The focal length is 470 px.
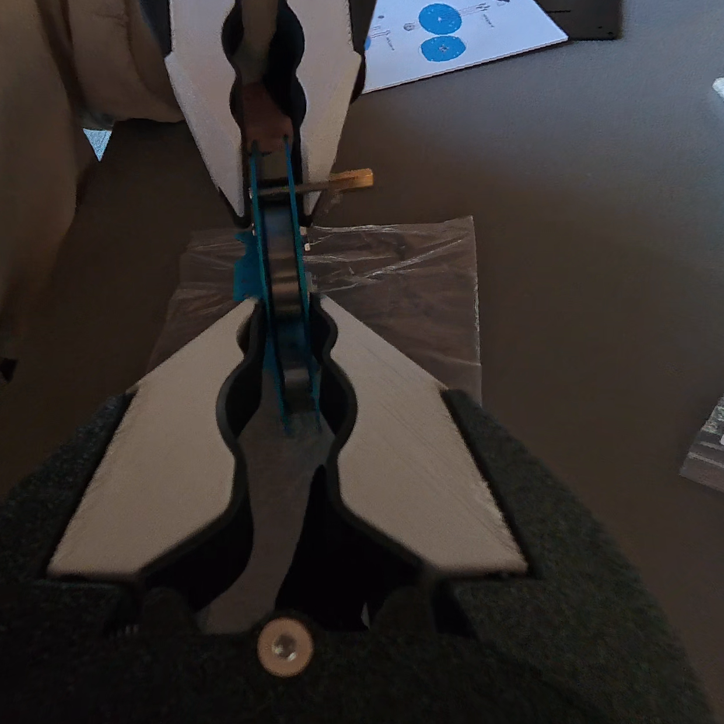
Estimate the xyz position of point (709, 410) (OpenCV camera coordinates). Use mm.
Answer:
(145, 20, 227)

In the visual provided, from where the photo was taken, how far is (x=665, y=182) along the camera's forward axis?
0.295 metres

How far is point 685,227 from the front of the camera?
278mm

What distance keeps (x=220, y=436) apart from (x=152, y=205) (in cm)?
29.3

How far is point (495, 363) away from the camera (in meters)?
0.242

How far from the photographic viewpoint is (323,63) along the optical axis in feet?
0.526

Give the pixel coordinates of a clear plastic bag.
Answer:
[397,284]

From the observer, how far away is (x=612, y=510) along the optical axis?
0.680 ft

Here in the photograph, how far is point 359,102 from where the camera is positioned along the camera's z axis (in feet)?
1.168

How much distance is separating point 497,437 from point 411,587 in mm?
35

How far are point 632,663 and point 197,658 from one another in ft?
0.161

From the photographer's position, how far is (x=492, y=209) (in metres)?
0.292

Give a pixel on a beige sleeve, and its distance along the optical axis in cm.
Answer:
(125,51), 30.1 cm

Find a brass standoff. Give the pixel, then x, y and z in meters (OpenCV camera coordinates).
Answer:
(352, 178), at (-0.004, -0.061, 0.155)

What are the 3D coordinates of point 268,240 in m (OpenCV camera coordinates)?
(-0.030, -0.038, 0.141)

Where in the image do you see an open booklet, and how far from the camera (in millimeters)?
[458,11], 402 millimeters

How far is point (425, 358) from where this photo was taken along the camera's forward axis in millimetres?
244

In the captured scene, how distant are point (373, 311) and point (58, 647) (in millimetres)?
221
